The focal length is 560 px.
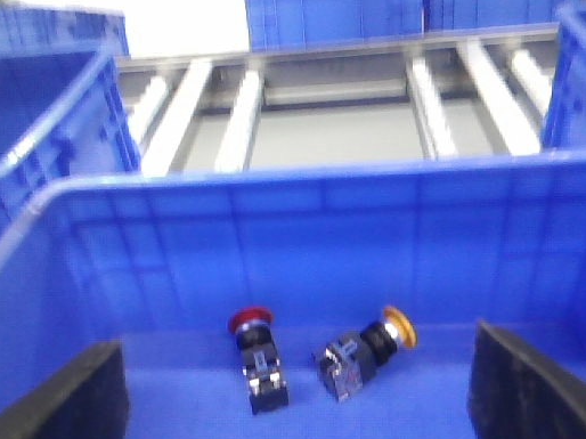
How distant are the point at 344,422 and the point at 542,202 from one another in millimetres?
220

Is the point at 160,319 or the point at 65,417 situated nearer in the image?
the point at 65,417

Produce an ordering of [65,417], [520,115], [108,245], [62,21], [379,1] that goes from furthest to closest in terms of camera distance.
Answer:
[62,21] → [379,1] → [520,115] → [108,245] → [65,417]

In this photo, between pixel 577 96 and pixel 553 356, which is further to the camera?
pixel 577 96

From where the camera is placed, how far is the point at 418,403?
1.429ft

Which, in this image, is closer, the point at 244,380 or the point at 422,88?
the point at 244,380

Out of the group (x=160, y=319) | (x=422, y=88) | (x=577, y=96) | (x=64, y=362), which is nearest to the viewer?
(x=64, y=362)

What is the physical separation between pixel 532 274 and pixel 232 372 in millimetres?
258

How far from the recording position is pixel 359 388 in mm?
449

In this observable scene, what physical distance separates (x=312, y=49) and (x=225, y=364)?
0.731m

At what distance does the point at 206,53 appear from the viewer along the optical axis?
109.0cm

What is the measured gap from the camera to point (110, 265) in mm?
466

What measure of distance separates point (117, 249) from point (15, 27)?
3.987ft

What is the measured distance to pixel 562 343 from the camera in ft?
1.524

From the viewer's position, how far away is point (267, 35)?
1397 mm

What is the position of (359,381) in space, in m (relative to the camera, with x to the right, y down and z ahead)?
(0.052, 0.127, 0.443)

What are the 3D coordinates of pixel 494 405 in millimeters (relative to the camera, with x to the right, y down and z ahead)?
(37, 34, 104)

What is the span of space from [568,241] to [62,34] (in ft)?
4.843

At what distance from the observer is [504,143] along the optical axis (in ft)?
2.414

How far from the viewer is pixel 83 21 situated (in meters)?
1.644

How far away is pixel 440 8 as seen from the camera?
5.393 ft

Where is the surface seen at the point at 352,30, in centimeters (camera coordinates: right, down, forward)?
(14.7, -46.4, 138.5)

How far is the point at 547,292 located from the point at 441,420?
5.43 inches
